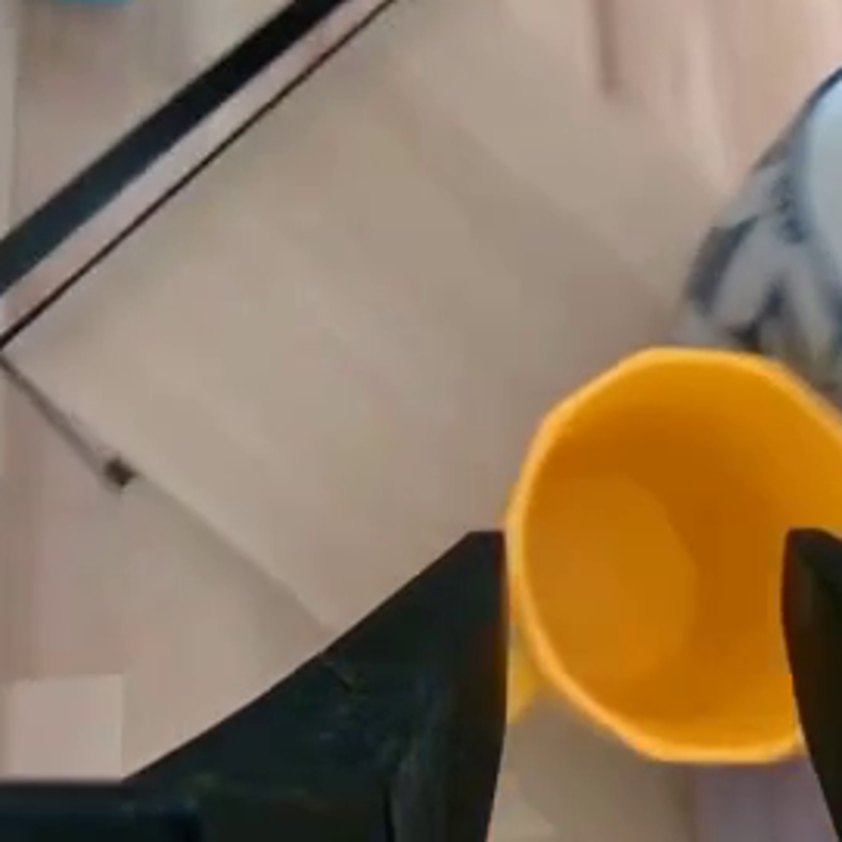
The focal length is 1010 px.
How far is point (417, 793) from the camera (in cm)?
6.4
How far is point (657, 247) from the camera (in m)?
0.34
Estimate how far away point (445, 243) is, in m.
0.32
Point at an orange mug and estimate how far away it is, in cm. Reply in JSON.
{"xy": [678, 551], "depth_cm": 30.3}
